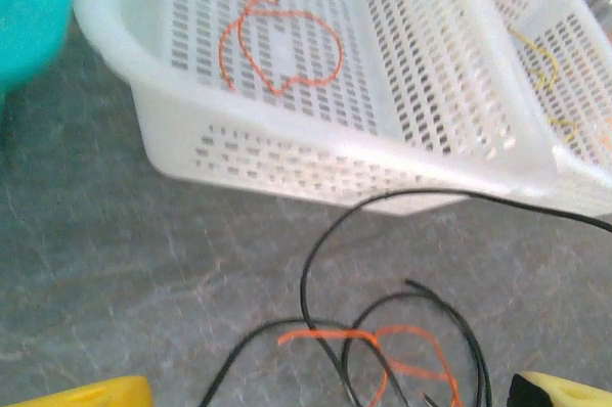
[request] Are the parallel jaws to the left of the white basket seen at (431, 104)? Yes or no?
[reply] Yes
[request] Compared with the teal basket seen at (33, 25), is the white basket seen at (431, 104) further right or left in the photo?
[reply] right
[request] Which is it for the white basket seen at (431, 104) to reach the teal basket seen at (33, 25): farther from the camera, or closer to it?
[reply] closer
